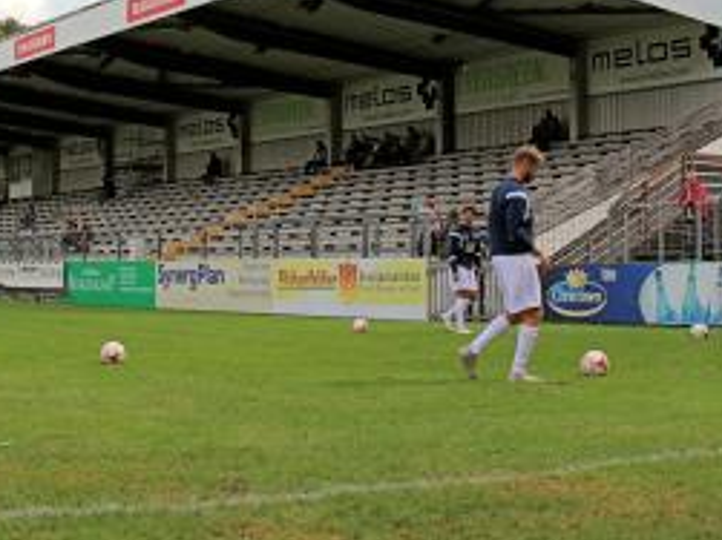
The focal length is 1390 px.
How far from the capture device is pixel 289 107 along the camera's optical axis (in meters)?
47.6

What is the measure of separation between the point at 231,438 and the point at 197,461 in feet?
3.20

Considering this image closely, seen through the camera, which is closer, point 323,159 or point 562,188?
point 562,188

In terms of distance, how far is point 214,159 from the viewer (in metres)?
50.4

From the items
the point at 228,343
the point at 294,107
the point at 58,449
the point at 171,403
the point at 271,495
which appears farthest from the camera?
the point at 294,107

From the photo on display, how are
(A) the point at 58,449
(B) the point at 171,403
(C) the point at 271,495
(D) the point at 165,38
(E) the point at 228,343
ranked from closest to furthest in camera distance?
(C) the point at 271,495 → (A) the point at 58,449 → (B) the point at 171,403 → (E) the point at 228,343 → (D) the point at 165,38

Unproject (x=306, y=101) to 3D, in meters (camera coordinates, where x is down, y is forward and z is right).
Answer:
(-5.69, 46.68, -1.84)

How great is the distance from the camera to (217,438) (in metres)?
8.70

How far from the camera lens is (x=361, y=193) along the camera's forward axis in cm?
3872

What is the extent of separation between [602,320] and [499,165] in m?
10.9

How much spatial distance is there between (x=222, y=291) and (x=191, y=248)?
388 centimetres

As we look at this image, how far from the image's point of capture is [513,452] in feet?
25.6

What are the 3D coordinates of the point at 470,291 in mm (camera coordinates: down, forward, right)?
(319, 20984, 1654)

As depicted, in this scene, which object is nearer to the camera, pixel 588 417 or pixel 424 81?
pixel 588 417

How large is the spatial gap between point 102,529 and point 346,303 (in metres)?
23.2

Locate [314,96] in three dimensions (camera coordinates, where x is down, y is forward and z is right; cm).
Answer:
(-578, 4579, -152)

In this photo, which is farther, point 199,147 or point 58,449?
point 199,147

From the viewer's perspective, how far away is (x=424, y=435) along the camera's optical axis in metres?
8.63

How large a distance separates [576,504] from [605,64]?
30891mm

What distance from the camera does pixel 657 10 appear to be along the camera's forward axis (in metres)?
31.2

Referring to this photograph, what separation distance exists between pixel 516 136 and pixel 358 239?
10.6 metres

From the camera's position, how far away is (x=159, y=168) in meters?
54.9

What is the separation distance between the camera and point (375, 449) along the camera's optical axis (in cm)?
802
